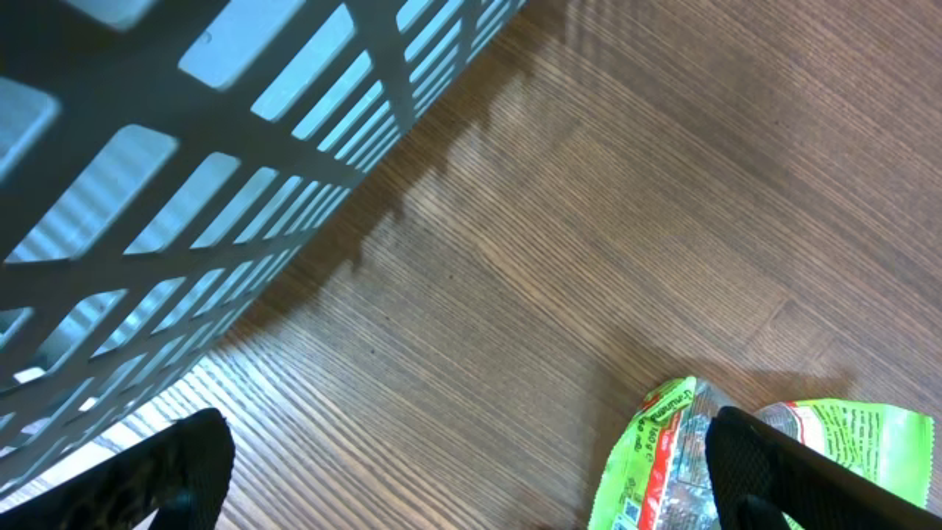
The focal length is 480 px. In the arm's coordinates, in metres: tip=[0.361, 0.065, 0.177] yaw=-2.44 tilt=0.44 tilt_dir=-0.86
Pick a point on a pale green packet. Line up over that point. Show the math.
Pale green packet: at (875, 436)
Where the gripper would land: (471, 318)
Error right in the image ≈ 0.228 m
Error up in the image ≈ -0.062 m
Image right, in the arm's axes = (cos(yaw), sin(yaw)) = (cos(-2.44), sin(-2.44)) = (-0.764, -0.645)
Image up, in the arm's axes = (-sin(yaw), cos(yaw)) = (0.645, -0.764)
Move = error right × image right + error up × image up = 0.228 × (-0.764, -0.645) + (-0.062) × (0.645, -0.764) = (-0.214, -0.100) m
Target = tip + move = (0.361, 0.065) + (-0.214, -0.100) = (0.147, -0.035) m
Distance to move = √((-0.214)² + (-0.100)²) = 0.236 m
Already lined up (within 0.02 m)? 0.236 ≥ 0.02, so no
